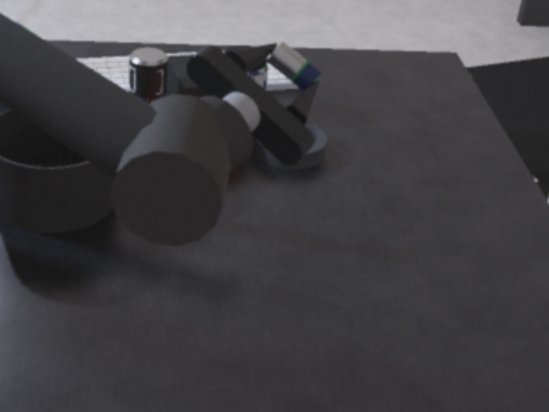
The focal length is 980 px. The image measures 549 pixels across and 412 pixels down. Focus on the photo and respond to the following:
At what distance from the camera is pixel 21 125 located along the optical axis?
4.146 ft

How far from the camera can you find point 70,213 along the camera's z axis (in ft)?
3.864

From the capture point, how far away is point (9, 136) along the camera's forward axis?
4.118 feet

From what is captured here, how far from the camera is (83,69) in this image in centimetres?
84.8

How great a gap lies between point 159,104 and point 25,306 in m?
0.351

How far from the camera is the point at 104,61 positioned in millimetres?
1558

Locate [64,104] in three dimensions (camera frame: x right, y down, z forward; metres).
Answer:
(-0.180, -0.088, 0.827)

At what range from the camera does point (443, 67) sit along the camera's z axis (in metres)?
1.691

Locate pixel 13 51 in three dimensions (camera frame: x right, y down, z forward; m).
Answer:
(-0.232, -0.138, 0.851)

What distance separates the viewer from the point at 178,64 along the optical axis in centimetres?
140.9

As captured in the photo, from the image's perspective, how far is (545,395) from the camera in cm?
104.4
